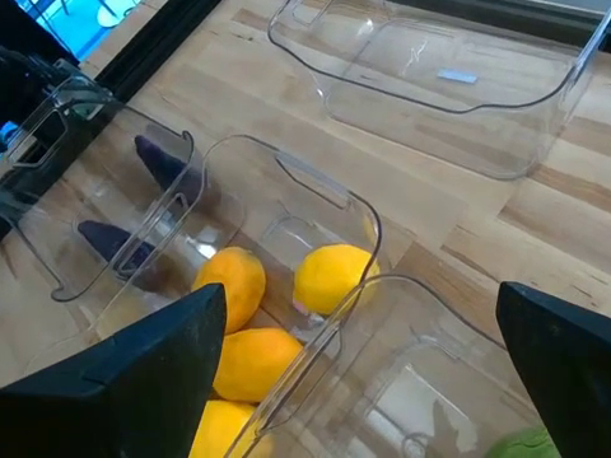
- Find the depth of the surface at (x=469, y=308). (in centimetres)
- The surface at (x=469, y=308) sits about 31 cm away.
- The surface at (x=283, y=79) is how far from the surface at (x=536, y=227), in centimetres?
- Approximately 33 cm.
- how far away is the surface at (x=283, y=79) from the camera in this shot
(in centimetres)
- Roughly 50 cm from the viewpoint.
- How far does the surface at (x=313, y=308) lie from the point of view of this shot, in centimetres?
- It's about 33 cm away.
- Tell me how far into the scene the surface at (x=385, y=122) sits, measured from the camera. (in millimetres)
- Close to 414 mm.
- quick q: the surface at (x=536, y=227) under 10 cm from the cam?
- Nope.
